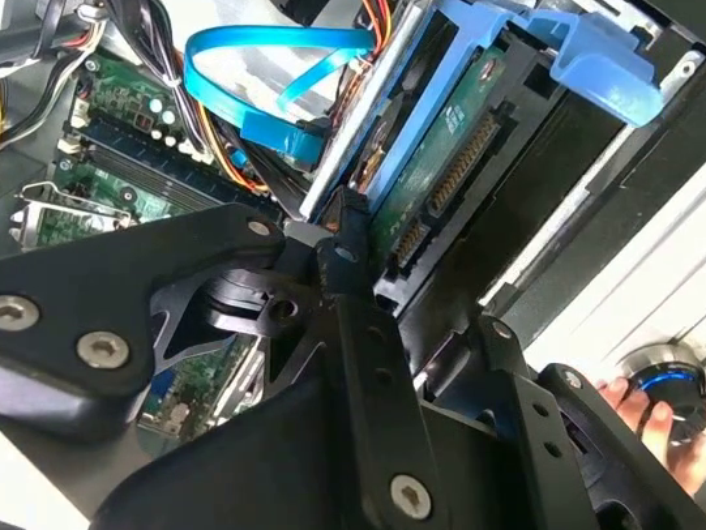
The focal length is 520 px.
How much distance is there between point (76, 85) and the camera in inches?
12.40

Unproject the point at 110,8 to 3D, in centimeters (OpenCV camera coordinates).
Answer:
(-10.7, -11.3, 22.9)

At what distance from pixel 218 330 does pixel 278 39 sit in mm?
141

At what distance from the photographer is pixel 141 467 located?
0.200 feet

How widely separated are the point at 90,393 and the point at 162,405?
0.400m

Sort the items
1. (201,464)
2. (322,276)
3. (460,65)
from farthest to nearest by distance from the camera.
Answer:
(460,65) → (322,276) → (201,464)

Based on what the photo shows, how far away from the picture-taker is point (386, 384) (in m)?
0.079

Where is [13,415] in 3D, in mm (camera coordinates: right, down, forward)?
(-41, 18, 62)

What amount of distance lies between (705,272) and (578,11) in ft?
1.042

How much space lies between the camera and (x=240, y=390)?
13.66 inches

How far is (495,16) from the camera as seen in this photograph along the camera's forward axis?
0.122 metres

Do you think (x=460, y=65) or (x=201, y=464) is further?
(x=460, y=65)

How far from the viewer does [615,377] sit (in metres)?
0.439

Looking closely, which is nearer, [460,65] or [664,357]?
[460,65]

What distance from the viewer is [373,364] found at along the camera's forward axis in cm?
8.2

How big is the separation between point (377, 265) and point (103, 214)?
279 mm

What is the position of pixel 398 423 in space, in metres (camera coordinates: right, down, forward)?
(0.006, 0.022, 0.073)

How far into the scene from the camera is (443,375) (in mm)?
120

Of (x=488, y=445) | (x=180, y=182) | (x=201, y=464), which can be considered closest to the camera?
(x=201, y=464)

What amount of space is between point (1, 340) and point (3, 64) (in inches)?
9.11

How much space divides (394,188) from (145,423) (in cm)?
35.6

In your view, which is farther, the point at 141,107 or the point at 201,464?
the point at 141,107

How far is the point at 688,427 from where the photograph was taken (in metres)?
0.399
